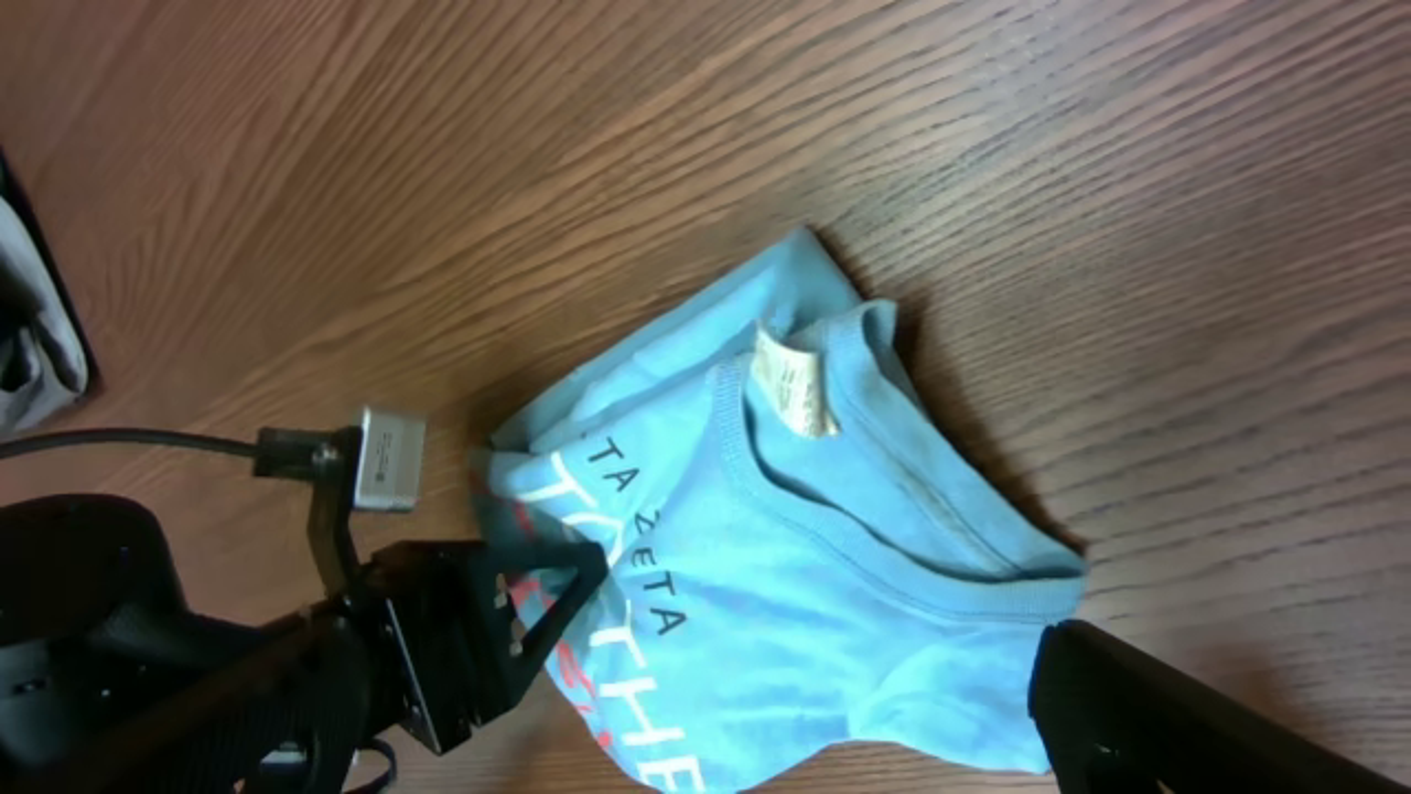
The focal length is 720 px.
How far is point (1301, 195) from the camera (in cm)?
20.0
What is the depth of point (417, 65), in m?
0.33
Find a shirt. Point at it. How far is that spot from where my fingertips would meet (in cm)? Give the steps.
Where the fingertips would meet: pixel (697, 656), depth ~ 9.5 cm
Shirt: pixel (838, 530), depth ~ 25.9 cm
Forward = object depth - fingertip depth = 25.9 - 9.5 = 16.4 cm
Right of the fingertips ~ 5.1 cm
Down from the fingertips ~ 1.4 cm
Straight-line distance = sqrt(forward**2 + right**2 + down**2) = sqrt(16.4**2 + 5.1**2 + 1.4**2) = 17.2 cm
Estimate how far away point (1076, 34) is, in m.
0.21
